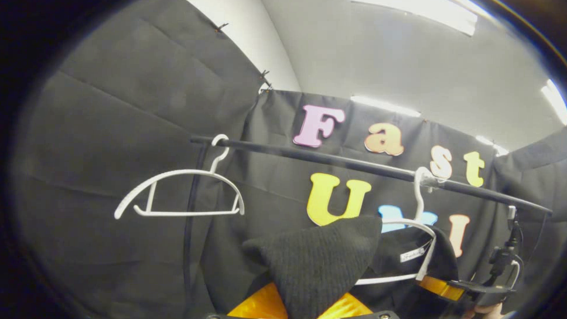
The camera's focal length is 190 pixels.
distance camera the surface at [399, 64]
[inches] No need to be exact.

Approx. 68 inches

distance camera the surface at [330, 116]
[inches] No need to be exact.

Approx. 45 inches

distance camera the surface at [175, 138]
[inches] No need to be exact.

Approx. 30 inches

